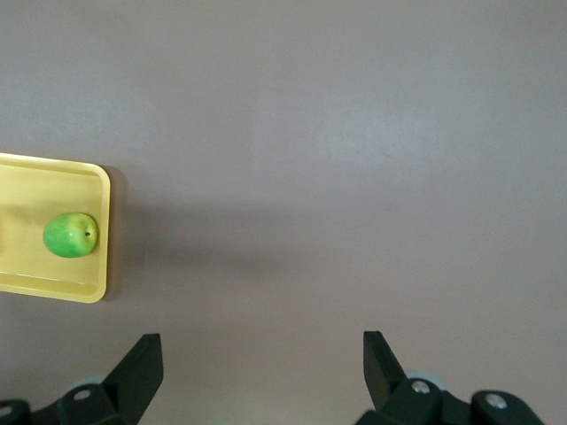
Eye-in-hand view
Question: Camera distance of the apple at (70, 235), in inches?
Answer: ~23.0 inches.

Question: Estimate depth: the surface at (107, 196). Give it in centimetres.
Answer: ~61.2 centimetres.

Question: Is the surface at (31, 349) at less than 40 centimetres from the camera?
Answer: Nope.

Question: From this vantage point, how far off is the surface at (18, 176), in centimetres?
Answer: ~64.6 centimetres.

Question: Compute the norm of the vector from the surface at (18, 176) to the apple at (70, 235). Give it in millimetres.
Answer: ~187 millimetres.

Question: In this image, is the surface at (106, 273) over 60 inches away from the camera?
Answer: Nope.

